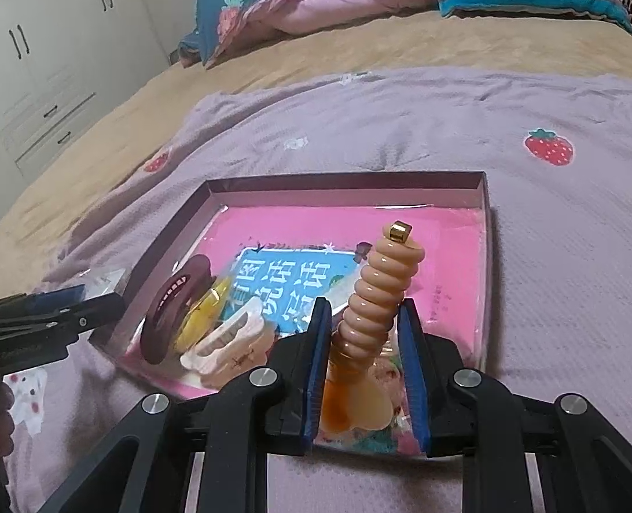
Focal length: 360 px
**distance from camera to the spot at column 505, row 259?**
24.0cm

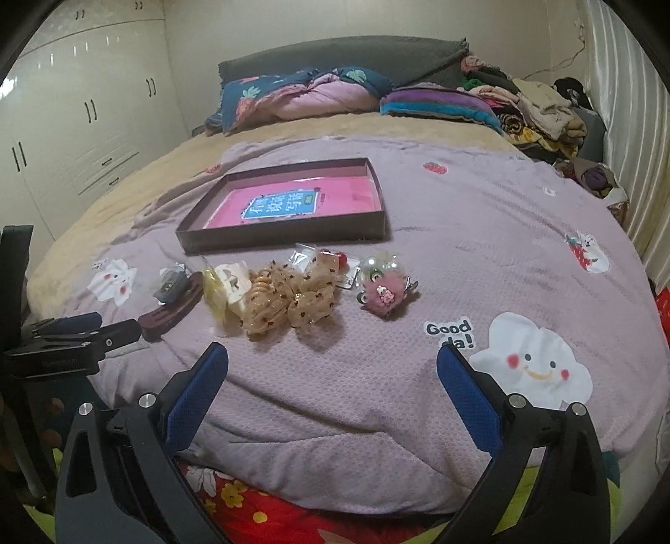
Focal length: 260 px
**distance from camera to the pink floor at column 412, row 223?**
34.3cm

